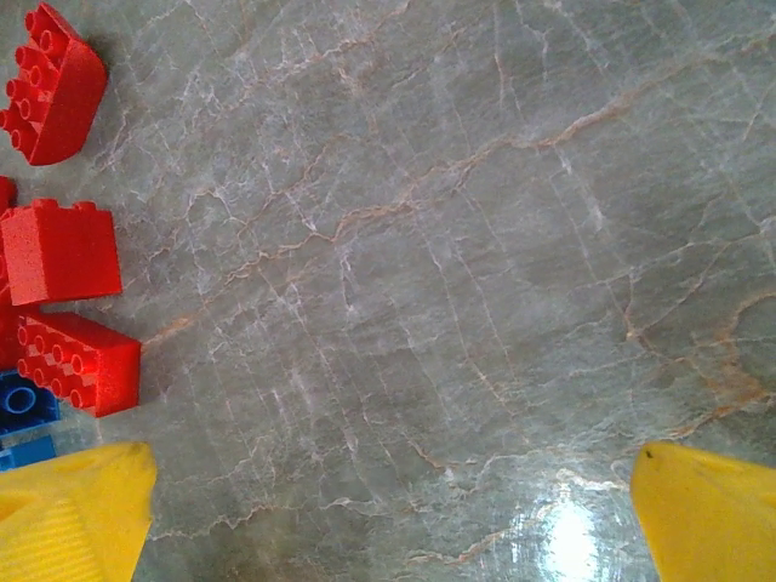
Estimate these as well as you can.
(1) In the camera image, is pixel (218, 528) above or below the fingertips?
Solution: below
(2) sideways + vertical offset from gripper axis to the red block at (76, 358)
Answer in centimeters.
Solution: left: 13.6 centimeters, then down: 4.3 centimeters
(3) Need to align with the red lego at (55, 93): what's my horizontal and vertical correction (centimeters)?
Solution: left: 14.6 centimeters, then up: 5.9 centimeters
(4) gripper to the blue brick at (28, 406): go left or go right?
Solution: left
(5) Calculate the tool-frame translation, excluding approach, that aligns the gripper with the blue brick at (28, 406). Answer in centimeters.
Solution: left: 19.1 centimeters, then down: 9.2 centimeters
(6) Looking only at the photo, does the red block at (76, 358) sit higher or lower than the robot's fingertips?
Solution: higher
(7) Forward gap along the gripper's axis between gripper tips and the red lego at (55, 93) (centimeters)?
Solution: 15.0 centimeters
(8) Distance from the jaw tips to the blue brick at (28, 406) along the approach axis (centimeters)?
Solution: 12.5 centimeters
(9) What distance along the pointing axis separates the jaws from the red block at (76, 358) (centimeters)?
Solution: 10.0 centimeters
